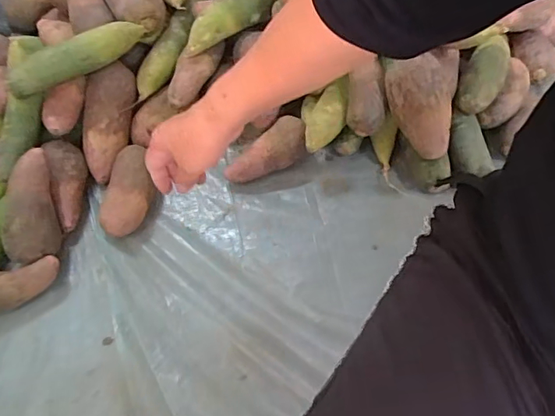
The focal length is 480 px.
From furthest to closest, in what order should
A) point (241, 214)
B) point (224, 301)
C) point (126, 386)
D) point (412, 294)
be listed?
point (241, 214), point (224, 301), point (126, 386), point (412, 294)

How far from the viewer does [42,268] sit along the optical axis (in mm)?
666

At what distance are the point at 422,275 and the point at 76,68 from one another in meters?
0.602

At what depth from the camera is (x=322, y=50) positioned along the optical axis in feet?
1.182

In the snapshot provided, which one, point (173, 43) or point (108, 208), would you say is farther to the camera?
point (173, 43)

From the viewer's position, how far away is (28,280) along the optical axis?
25.91 inches

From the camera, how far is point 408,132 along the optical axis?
0.701 m

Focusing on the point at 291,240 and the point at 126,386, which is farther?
the point at 291,240

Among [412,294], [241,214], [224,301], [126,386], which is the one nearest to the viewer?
[412,294]

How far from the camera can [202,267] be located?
0.703 m

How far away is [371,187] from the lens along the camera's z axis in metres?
0.770

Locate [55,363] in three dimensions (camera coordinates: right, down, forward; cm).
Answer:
(-28.8, 20.2, 62.9)

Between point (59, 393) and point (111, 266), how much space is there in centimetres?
17.8

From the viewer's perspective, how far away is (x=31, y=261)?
662 mm

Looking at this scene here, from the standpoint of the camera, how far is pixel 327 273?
698mm

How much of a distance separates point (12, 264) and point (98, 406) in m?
0.245

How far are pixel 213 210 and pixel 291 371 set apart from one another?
0.886ft

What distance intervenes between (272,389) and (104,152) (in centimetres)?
43.4

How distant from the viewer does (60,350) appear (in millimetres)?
641

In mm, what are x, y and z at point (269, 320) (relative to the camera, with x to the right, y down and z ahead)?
(-11, 154, 660)

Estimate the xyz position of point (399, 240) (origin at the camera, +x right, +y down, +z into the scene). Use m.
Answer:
(0.180, 0.048, 0.713)

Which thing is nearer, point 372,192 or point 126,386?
point 126,386

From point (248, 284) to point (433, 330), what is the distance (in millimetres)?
408
